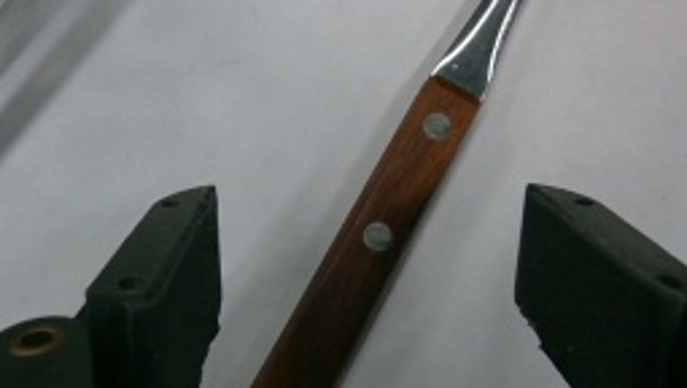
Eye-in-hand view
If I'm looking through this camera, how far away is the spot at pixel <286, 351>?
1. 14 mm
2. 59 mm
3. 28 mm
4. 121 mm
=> 4
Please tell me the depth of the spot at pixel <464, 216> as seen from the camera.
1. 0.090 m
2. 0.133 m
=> 2
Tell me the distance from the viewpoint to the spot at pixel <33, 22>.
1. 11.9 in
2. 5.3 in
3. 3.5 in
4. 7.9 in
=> 2
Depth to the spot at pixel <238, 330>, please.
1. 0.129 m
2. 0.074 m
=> 1
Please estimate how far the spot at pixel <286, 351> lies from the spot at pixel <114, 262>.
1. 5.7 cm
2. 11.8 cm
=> 1
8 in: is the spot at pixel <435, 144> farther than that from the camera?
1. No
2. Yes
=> 1
